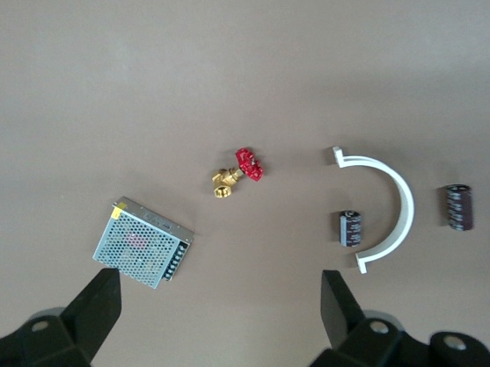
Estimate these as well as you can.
If I'm looking through this camera, how far away is the capacitor at (x=459, y=193) in cm?
Answer: 47.6 cm
What's the end-to-end length of the capacitor at (x=459, y=193) in cm?
Answer: 6.6 cm
